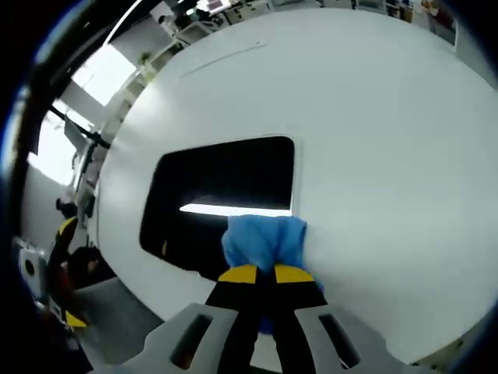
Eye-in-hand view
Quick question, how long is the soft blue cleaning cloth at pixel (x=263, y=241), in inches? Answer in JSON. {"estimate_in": 2.4}
